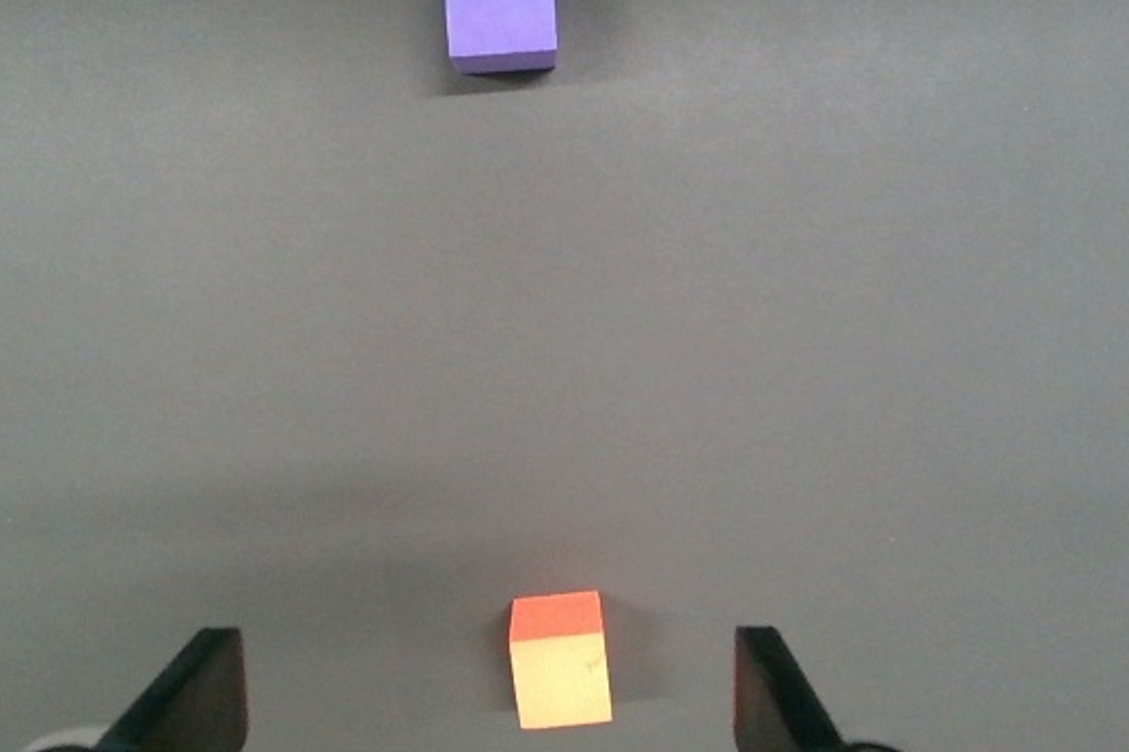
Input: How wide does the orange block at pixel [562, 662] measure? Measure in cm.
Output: Around 6.3 cm
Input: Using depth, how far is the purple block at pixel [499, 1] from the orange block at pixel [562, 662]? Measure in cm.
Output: Around 40.0 cm
